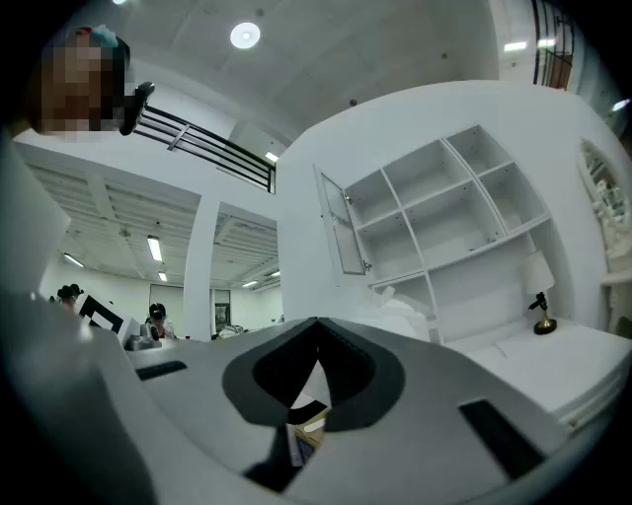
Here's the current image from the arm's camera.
Distance between the spot at pixel (278, 144) and the spot at pixel (344, 288) please
(in metres) 4.35 m
Distance between the spot at pixel (418, 213) and the spot at pixel (291, 155) please
(in metres) 2.22 m
Distance between the spot at pixel (398, 124) and the spot at pixel (256, 310) please
(in metres) 6.94 m
How much distance separates the camera from the spot at pixel (418, 213) in metres? 0.75 m
What is the depth separation between the spot at pixel (283, 249) and the spot at pixel (291, 155), the farther of the two in metres? 0.42 m
